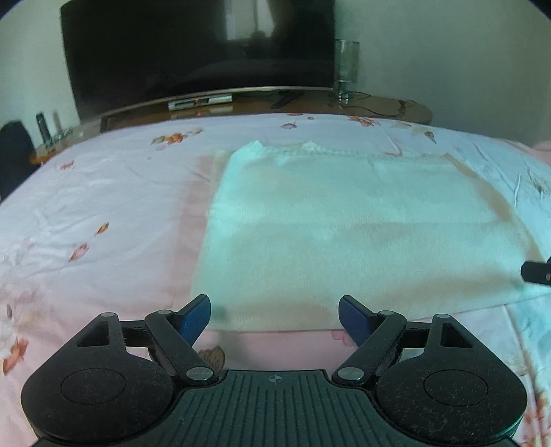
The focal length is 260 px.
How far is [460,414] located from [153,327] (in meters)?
0.100

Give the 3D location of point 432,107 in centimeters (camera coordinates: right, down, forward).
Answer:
(82.9, -69.0, 104.7)

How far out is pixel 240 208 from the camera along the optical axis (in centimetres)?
25.8

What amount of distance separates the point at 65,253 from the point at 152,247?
119mm

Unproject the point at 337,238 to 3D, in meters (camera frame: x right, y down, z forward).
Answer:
(0.055, 0.001, 0.224)

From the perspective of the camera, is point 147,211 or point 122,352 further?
point 147,211

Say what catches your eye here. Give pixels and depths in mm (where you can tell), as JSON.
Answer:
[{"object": "white knitted garment", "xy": [344, 234], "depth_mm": 229}, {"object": "dark television", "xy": [196, 51], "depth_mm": 766}, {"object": "wooden stand", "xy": [261, 102], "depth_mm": 909}, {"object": "pink floral bedsheet", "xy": [103, 206], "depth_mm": 283}, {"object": "glass vase", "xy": [346, 69]}]

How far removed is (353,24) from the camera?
2.733 ft

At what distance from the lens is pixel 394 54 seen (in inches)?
35.53

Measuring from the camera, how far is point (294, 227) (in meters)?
0.237

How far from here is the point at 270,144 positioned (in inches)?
15.69

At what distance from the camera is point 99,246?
228 mm

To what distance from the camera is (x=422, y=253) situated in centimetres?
20.8

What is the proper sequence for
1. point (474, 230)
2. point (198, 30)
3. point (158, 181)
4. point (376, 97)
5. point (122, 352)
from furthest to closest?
point (376, 97) > point (198, 30) > point (158, 181) > point (474, 230) > point (122, 352)

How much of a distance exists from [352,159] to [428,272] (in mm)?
207

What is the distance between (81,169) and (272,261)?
433 millimetres

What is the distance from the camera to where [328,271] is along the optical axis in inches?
7.78

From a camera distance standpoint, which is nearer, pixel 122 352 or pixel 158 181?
pixel 122 352
